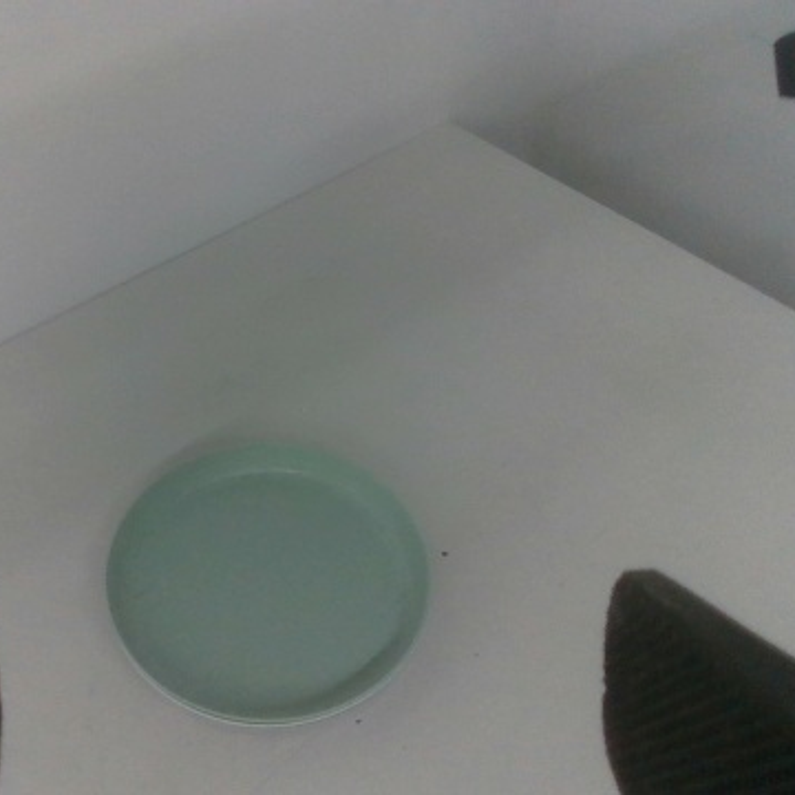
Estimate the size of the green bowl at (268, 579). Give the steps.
True size ≈ 19.0 cm
Edges: (155, 682), (375, 482)
Size in pixels = √((375 − 155)² + (682 − 482)²) = 297 px
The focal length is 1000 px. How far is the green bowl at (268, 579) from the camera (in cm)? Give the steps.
Distance = focal length × true size / size in pixels = 1000 × 19.0 / 297 = 64.0 cm
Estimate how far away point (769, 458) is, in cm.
66.9
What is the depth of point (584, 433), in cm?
68.2
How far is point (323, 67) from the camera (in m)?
0.82
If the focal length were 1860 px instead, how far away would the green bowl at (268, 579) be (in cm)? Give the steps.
Distance = focal length × true size / size in pixels = 1860 × 19.0 / 297 = 119.0 cm
